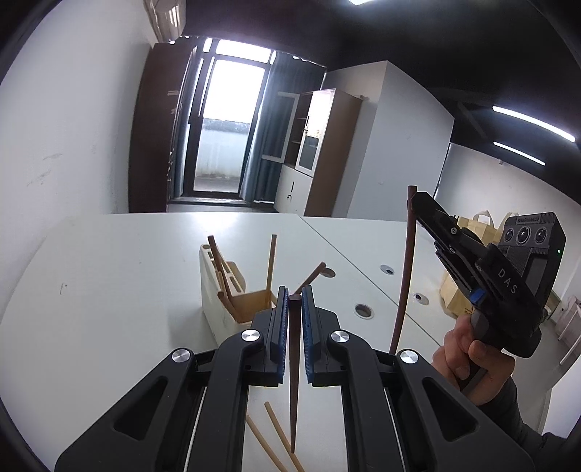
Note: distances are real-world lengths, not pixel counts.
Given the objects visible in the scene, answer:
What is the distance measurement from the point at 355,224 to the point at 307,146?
1429 mm

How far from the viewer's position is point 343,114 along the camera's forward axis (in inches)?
75.92

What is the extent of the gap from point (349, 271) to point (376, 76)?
84.14 inches

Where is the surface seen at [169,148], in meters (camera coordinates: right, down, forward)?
(-1.064, -0.801, 1.585)

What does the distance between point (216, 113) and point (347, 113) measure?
1539 mm

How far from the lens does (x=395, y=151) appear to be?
2.08 metres

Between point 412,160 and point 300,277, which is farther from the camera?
point 412,160

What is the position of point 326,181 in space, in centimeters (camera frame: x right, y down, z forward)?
(33.6, -61.5, 218.9)

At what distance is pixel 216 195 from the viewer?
109.20 inches

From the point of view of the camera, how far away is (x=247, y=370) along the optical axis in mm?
67

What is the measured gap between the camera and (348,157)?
2.15m

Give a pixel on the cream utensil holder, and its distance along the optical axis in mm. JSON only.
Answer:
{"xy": [211, 302], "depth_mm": 328}

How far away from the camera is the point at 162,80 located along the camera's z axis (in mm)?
1246

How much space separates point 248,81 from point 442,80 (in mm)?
2387

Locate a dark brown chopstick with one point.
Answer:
[293,381]

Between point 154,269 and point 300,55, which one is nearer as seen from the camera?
point 154,269

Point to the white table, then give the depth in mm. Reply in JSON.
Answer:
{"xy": [109, 272], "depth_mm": 406}

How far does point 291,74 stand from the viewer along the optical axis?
7.346ft

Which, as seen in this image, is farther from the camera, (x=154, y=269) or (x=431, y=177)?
(x=431, y=177)

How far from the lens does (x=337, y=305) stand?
1.722ft
